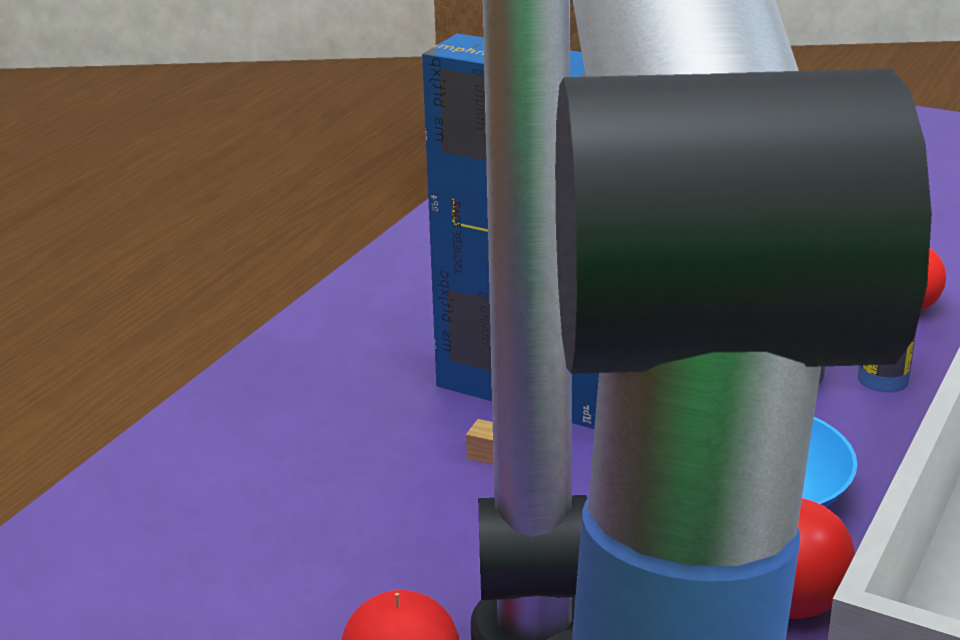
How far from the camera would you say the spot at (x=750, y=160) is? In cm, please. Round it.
27 centimetres.

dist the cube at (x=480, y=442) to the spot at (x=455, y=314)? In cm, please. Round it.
12 centimetres.

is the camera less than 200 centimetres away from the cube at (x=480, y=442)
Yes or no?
Yes.

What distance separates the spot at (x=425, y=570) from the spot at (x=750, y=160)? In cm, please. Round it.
78 centimetres.

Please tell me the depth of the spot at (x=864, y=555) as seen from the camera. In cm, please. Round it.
83 centimetres.

